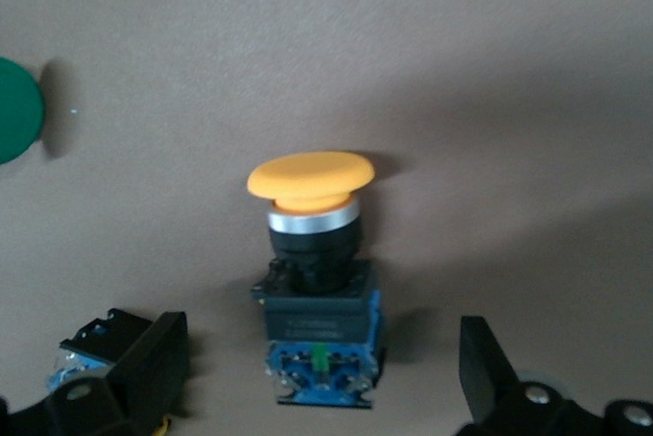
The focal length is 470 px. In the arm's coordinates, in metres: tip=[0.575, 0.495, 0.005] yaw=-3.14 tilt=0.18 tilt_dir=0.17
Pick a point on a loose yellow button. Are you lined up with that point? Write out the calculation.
Loose yellow button: at (317, 262)
Spot straight below the gripper: (327, 325)
Gap right in the image ~ 0.002 m
Gap up in the image ~ 0.031 m
Image right, in the arm's axes = (cos(yaw), sin(yaw)) = (cos(-3.14), sin(-3.14)) = (-1.000, -0.002)
Image up, in the arm's axes = (-sin(yaw), cos(yaw)) = (0.002, -1.000)
Move = gap right * image right + gap up * image up = 0.002 * (-1.000, -0.002) + 0.031 * (0.002, -1.000) = (-0.002, -0.031) m
Goal = tip + move = (0.575, 0.495) + (-0.002, -0.031) = (0.573, 0.464) m
Distance to move = sqrt((-0.002)**2 + (-0.031)**2) = 0.031 m
Lined up (within 0.02 m)? 0.031 >= 0.02, so no
